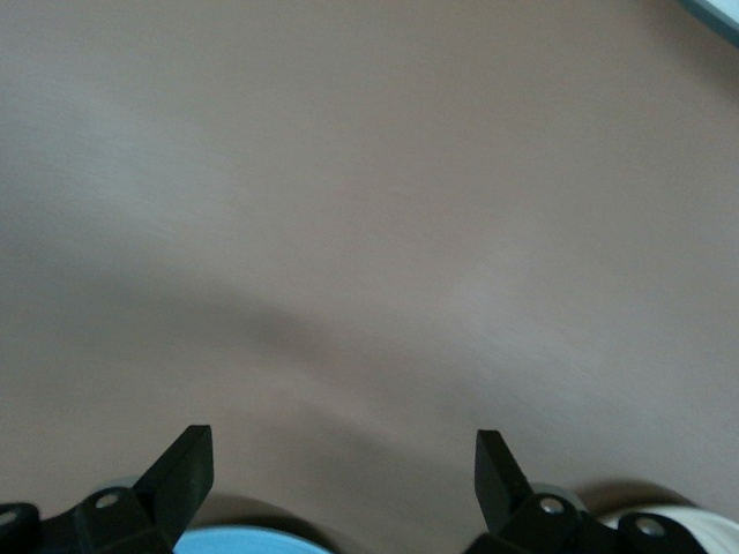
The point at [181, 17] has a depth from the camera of 0.24 m.
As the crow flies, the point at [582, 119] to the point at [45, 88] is 0.30 m.
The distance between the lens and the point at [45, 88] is 0.23 m.
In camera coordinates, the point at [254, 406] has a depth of 0.25 m.
